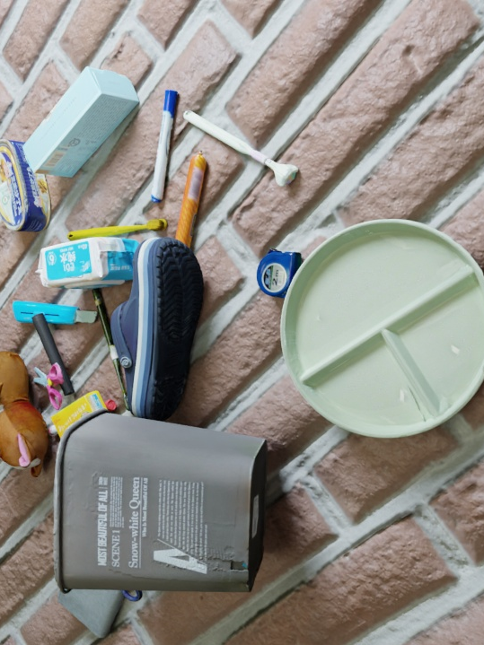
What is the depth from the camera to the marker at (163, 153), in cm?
108.8
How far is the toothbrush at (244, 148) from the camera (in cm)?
100.8
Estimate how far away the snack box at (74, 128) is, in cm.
115.3
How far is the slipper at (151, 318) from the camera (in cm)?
106.2
